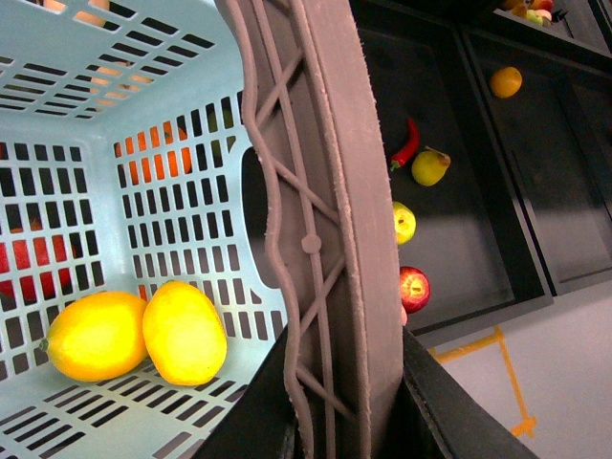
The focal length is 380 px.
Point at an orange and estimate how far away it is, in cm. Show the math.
Pixel: (507, 80)
Opposite edges: (500, 70), (512, 95)
Span in the image = sqrt((512 - 500)^2 + (95 - 70)^2) = 28 px
Physical span ≈ 8.0 cm
Distance = focal length * physical span / span in the image = 380 * 8.0 / 28 = 108.6 cm
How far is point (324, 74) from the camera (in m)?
0.07
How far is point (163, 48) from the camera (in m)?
0.24
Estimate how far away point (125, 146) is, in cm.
32.2
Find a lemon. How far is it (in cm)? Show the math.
Pixel: (185, 339)
Opposite edges: (166, 282), (200, 384)
Span in the image = sqrt((200 - 166)^2 + (384 - 282)^2) = 108 px
Physical span ≈ 8.1 cm
Distance = focal length * physical span / span in the image = 380 * 8.1 / 108 = 28.5 cm
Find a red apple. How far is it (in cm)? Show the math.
Pixel: (415, 289)
Opposite edges: (415, 268), (415, 312)
Span in the image = 312 - 268 = 44 px
Physical span ≈ 7.5 cm
Distance = focal length * physical span / span in the image = 380 * 7.5 / 44 = 64.8 cm
